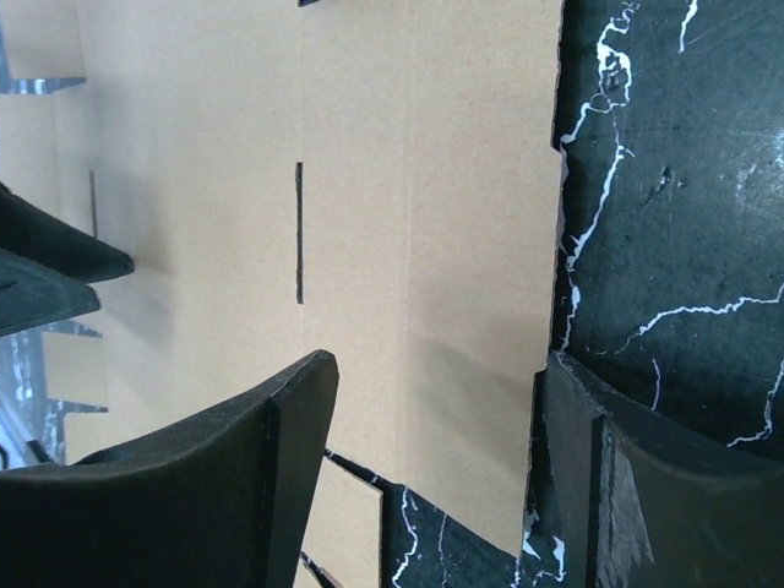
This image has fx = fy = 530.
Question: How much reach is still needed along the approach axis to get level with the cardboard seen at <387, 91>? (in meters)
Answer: 0.092m

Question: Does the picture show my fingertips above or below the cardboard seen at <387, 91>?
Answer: below

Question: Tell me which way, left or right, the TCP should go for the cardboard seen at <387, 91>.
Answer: left

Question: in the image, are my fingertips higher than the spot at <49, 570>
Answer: yes

